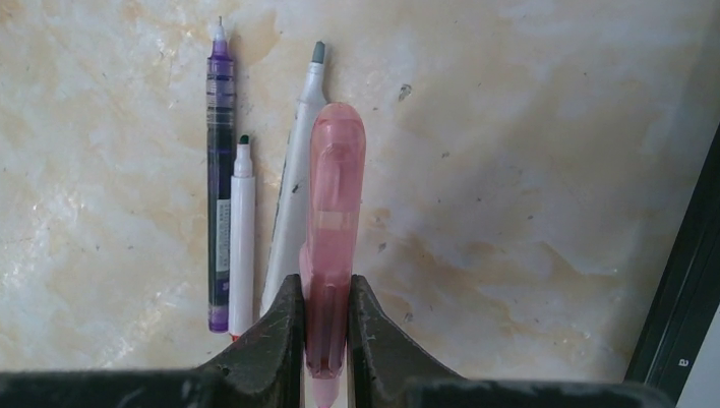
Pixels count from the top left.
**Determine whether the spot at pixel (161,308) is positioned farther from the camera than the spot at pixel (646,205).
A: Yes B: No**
A

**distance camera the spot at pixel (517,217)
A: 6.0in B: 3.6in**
A

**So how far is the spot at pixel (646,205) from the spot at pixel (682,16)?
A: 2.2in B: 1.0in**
A

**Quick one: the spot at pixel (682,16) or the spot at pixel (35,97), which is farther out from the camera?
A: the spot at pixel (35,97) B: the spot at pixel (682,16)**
A

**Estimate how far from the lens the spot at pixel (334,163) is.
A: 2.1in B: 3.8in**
B

